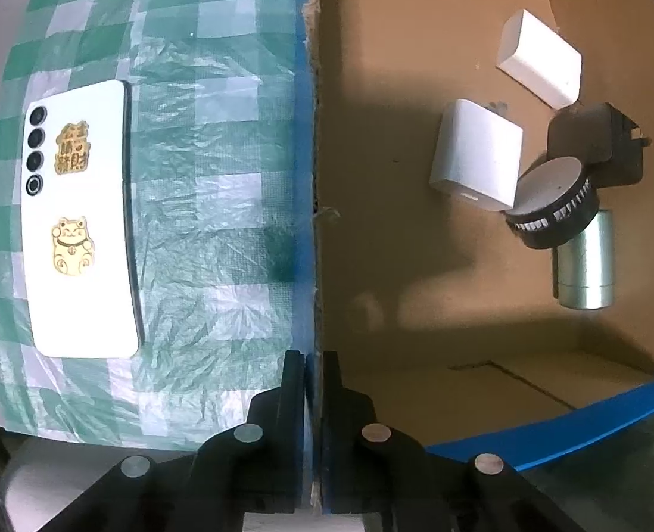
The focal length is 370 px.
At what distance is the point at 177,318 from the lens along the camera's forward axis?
185 millimetres

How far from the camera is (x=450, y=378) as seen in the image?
0.629 feet

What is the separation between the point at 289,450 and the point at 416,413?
0.300 feet

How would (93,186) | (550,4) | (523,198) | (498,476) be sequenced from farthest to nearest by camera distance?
(550,4)
(523,198)
(93,186)
(498,476)

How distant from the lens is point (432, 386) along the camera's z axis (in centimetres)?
18.1

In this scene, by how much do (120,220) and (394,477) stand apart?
17.8 cm

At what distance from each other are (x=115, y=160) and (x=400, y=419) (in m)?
0.193

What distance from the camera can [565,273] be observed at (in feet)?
0.677

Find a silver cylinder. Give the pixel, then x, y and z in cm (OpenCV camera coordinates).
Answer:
(585, 261), at (16.5, -0.3, 19.1)

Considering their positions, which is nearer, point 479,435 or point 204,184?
point 479,435

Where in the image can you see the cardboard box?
[315,162]

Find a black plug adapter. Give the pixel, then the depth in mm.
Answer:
[600,140], 164 mm

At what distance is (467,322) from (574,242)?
8.9 centimetres

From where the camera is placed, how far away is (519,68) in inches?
7.52

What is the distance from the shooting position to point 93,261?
0.559 feet

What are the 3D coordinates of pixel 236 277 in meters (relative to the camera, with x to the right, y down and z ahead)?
(-0.048, 0.006, 0.189)

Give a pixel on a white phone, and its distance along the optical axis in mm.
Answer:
(79,222), 167 mm

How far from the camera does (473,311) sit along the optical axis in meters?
0.212

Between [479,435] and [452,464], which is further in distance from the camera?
[479,435]

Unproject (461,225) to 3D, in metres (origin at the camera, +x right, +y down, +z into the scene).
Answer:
(0.080, -0.024, 0.206)

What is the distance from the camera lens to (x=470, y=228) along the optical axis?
208 millimetres
